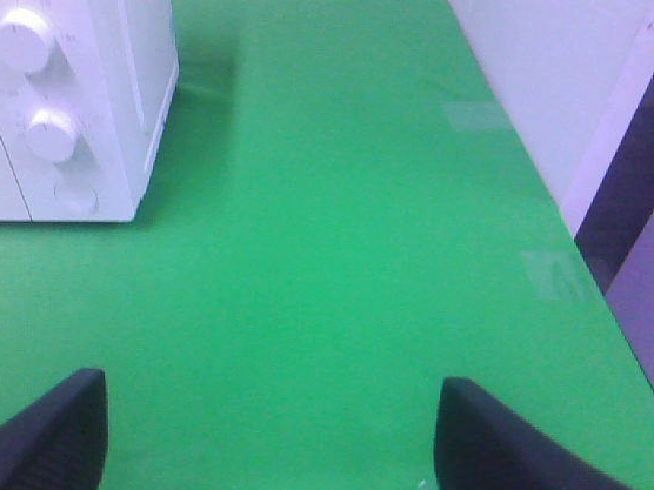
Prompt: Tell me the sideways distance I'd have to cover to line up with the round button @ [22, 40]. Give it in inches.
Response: Around 6.4 in to the left.

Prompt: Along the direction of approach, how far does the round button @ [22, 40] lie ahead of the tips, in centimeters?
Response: The round button @ [22, 40] is 32.0 cm ahead.

